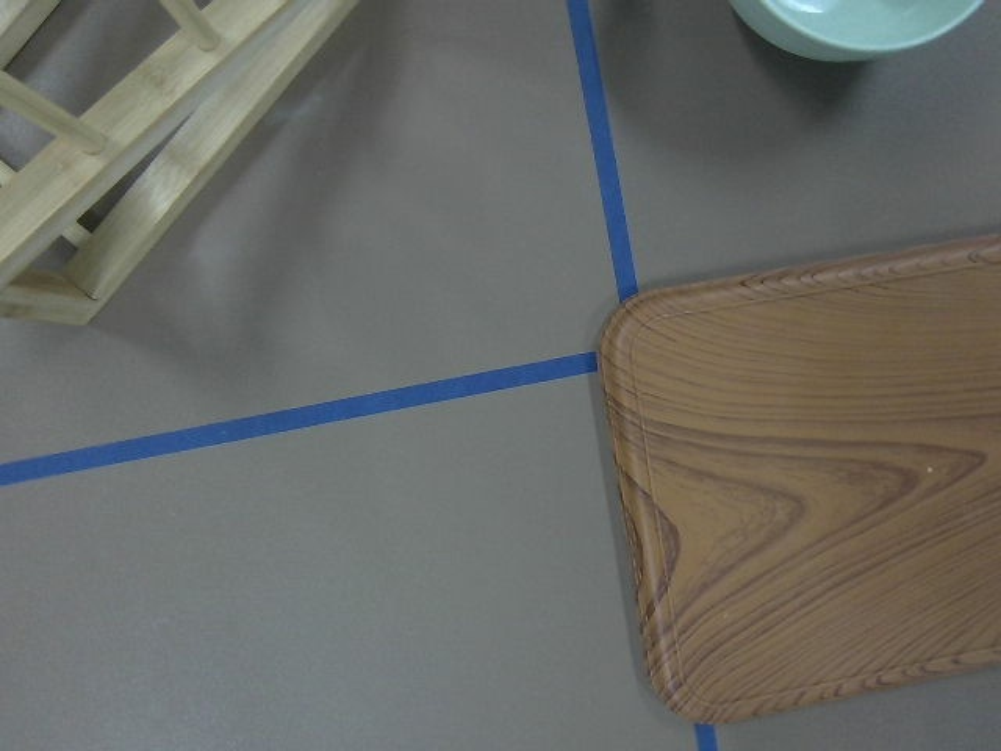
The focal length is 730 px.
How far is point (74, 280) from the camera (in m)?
0.326
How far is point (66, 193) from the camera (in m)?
0.256
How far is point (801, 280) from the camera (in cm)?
35.2
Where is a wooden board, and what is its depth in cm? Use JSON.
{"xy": [804, 415], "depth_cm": 35.5}
